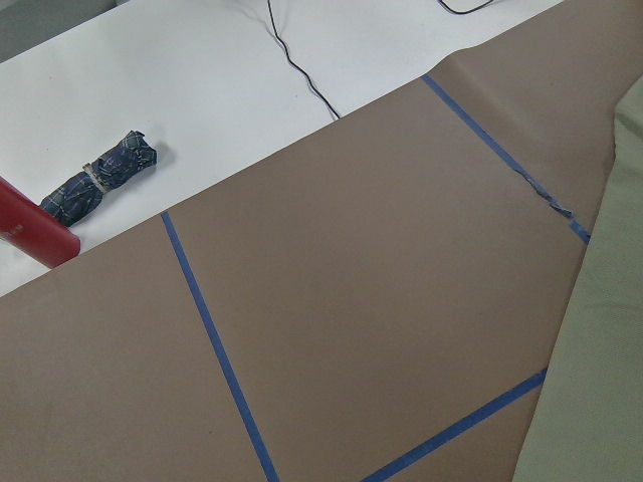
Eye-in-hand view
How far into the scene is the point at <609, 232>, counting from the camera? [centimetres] 50.0
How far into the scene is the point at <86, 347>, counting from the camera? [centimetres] 54.0
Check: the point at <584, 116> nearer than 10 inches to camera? No
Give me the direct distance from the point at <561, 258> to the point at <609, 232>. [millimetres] 61
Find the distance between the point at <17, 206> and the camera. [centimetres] 61.3
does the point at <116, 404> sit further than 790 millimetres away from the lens No
